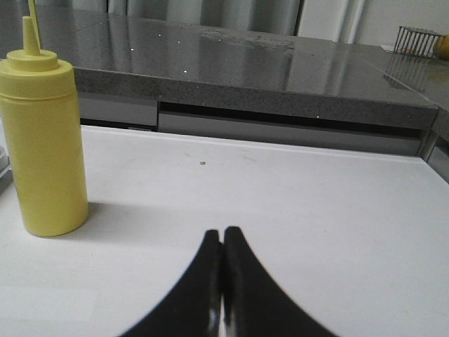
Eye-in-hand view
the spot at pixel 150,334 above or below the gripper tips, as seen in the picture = below
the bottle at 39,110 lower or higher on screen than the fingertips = higher
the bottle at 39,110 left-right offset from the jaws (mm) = 151 to the left
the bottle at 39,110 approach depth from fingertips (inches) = 6.9
